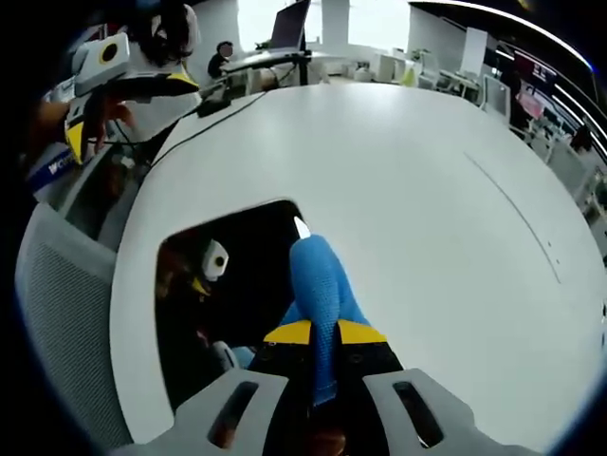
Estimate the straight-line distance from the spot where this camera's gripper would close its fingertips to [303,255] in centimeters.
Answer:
4.5

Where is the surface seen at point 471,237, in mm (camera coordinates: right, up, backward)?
(167, -5, -166)

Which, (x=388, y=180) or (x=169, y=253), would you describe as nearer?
(x=169, y=253)

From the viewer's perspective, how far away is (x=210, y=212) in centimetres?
19.7

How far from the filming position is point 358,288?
145 millimetres

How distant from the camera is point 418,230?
174 mm

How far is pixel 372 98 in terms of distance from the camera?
0.413m

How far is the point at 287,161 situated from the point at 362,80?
4.572 meters

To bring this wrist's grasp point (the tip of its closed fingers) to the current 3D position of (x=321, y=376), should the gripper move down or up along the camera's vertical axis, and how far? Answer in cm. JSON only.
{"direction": "down", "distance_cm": 1.8}

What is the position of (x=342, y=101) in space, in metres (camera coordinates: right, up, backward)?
(0.064, 0.304, -0.390)

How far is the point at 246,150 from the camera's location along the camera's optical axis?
0.267 metres

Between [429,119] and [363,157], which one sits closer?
[363,157]

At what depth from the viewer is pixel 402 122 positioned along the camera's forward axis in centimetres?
32.3

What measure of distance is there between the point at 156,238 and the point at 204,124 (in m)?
0.325

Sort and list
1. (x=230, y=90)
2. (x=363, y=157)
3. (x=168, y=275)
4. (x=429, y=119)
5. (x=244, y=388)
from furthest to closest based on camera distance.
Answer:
1. (x=230, y=90)
2. (x=429, y=119)
3. (x=363, y=157)
4. (x=168, y=275)
5. (x=244, y=388)

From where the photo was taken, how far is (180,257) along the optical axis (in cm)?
15.9

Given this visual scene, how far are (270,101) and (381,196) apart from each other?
40.2 cm

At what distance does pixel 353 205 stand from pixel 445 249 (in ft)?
0.331

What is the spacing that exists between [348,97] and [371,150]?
272 millimetres

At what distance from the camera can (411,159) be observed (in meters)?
0.243

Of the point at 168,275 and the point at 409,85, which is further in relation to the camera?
the point at 409,85

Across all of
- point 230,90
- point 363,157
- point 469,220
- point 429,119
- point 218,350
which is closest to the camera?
point 218,350

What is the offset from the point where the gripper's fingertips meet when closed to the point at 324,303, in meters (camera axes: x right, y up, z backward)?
(-0.006, 0.013, 0.015)

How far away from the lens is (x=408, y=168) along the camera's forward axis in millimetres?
229

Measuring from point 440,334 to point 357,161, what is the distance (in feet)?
0.690

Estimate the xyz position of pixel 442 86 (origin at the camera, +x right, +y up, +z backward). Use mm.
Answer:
(2023, 2312, -2061)

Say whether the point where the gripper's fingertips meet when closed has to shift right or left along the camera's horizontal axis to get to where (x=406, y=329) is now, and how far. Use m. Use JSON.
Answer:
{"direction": "right", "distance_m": 0.055}
